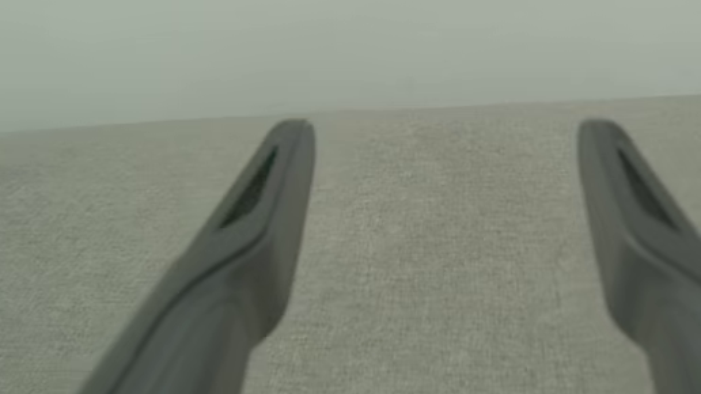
**Quick one: the spot at pixel (4,228) nearer the lens than the spot at pixel (98,48)? Return a boolean.**
true

**How far does the camera sit from the spot at pixel (249,68), in centimeters? Digits only.**
74.1

**What's the camera-distance offset of the spot at pixel (93,122) beyond the spot at pixel (444,99), in centimeters? Digits only.**
12.2

**What's the z-distance of the spot at pixel (424,224) from the camera, in centimeters? Digits only.**
36.3

**The spot at pixel (88,144) from the spot at pixel (93,122), distance, in centimeters? Digits only.**
30.7

**Distance of the spot at pixel (88,144) from the lens, in centimeters? Digits only.**
54.6

